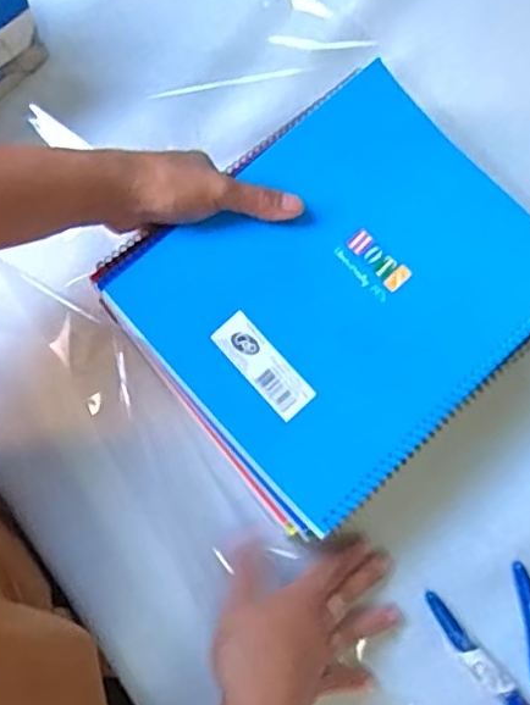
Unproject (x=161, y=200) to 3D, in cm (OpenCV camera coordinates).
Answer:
(-6.6, -9.2, 41.8)

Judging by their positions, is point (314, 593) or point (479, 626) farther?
point (479, 626)

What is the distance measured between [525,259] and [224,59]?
266 mm

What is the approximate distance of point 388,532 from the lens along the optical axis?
0.500 meters

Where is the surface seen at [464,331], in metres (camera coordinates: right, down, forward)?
(0.119, -0.013, 0.479)

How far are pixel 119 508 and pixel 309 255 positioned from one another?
0.212m

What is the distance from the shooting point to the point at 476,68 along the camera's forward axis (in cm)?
59.9

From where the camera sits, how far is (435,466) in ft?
1.708

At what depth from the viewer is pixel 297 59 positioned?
55.5 cm

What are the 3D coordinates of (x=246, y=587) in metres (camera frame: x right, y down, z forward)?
(-0.015, 0.135, 0.404)

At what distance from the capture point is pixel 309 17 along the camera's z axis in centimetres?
57.0

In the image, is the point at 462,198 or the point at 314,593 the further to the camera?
the point at 462,198

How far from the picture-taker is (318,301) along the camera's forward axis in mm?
462

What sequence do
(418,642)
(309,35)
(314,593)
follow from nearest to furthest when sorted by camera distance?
(314,593)
(418,642)
(309,35)

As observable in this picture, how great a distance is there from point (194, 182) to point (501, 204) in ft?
0.686

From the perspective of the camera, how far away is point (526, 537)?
1.708ft

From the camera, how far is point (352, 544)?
1.580 feet

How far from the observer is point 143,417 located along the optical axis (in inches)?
18.89

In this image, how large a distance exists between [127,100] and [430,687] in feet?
1.525

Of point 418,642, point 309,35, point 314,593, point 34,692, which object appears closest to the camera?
point 34,692

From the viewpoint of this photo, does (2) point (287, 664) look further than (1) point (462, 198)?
No

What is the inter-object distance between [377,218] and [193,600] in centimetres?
28.1

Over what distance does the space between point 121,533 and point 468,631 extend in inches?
9.31
